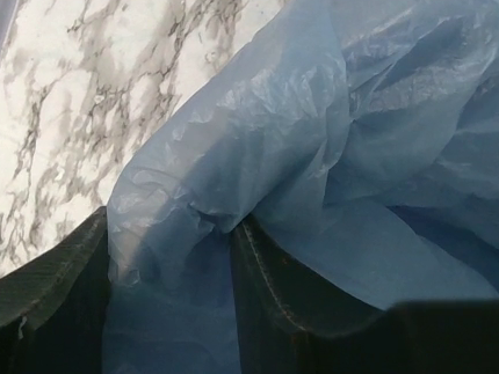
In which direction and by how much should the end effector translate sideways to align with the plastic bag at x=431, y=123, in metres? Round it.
Looks like 0.06 metres to the right.
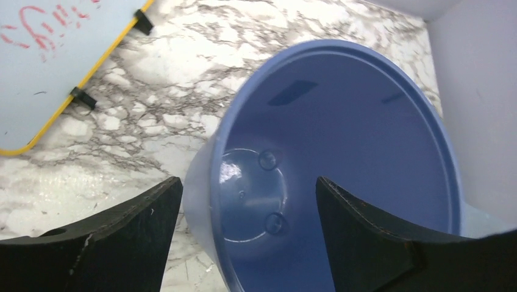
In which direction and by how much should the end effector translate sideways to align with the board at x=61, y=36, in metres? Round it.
Looks like 0.23 metres to the left.
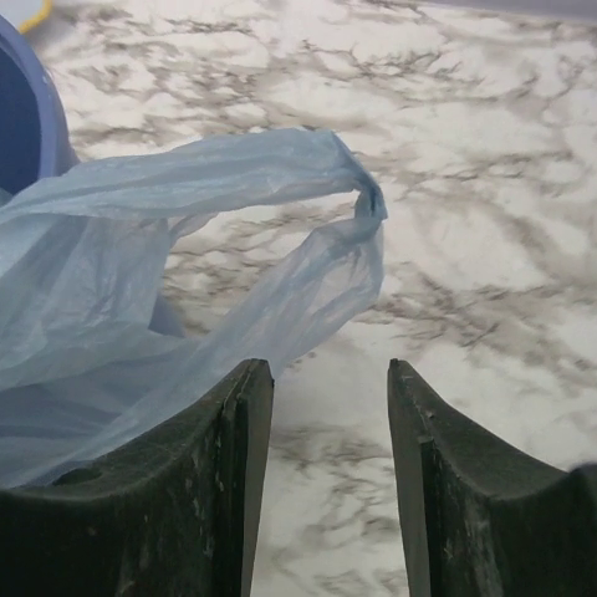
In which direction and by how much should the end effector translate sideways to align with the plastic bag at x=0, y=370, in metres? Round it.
Looks like 0.08 metres to the left.
